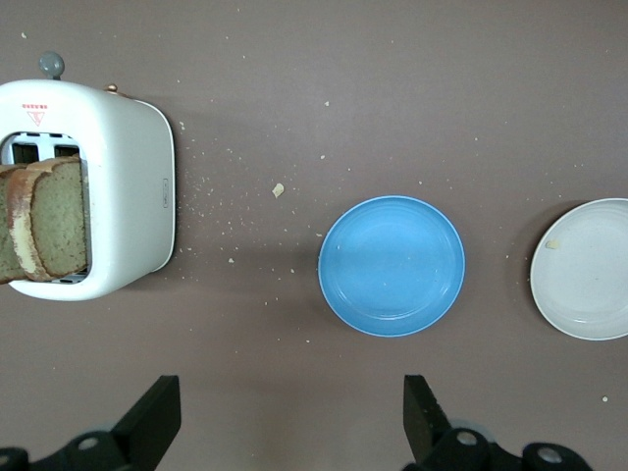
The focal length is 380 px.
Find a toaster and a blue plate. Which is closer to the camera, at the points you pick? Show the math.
Toaster: at (51, 118), depth ≈ 35.9 cm
Blue plate: at (391, 260), depth ≈ 53.3 cm
Depths: 35.9 < 53.3
Answer: toaster
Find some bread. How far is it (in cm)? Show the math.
Position in the image: (44, 195)
Edge pixels: (42, 161), (50, 280)
Apparent span = √((50 − 42)² + (280 − 161)²) = 119 px
Real span ≈ 10.6 cm
Depth = focal length × real span / apparent span = 380 × 10.6 / 119 = 33.8 cm
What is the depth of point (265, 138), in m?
0.512
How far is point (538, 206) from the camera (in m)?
0.518
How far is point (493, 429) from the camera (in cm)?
58.2
